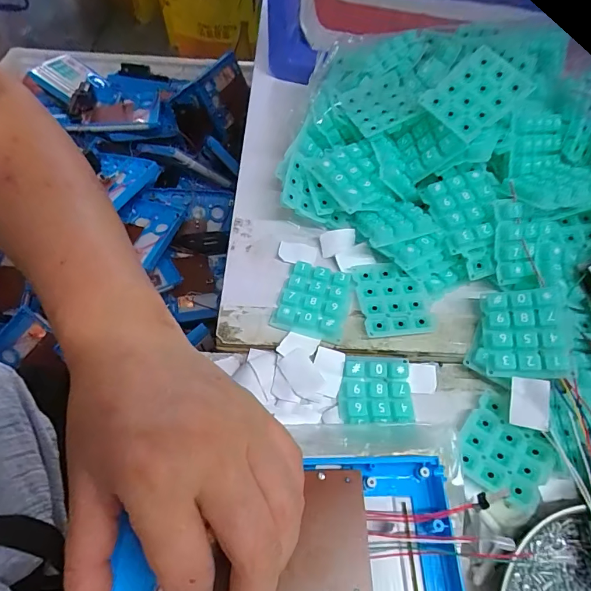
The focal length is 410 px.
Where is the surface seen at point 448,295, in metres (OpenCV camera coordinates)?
(0.114, 0.000, 0.302)

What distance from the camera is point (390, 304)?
0.29m

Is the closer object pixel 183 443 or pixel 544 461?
pixel 183 443

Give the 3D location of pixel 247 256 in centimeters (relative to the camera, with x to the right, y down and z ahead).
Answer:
(-3.7, -3.0, 31.4)

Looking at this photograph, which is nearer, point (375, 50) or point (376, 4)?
point (375, 50)

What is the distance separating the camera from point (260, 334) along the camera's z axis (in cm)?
27.6

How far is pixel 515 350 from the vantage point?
0.26 metres

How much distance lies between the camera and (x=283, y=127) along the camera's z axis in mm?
391

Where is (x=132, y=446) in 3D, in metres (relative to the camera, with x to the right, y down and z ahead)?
(-0.063, 0.058, 0.156)

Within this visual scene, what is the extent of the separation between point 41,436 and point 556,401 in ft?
1.17

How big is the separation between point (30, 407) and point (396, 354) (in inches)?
11.05

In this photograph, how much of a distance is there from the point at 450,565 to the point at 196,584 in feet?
0.40

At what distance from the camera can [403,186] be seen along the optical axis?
316mm

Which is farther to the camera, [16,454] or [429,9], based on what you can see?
[429,9]

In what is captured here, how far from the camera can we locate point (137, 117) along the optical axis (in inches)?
29.65

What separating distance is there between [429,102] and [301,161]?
10.2 centimetres

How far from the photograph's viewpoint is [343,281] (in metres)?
0.29

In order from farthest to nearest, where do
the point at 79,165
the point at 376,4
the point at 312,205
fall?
the point at 376,4 > the point at 312,205 > the point at 79,165

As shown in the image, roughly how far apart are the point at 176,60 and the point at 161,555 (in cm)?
100.7

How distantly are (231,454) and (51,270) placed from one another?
0.452ft

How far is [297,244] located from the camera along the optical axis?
0.32 meters

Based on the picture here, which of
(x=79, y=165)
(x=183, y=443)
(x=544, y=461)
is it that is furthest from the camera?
(x=79, y=165)

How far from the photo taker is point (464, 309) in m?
0.30
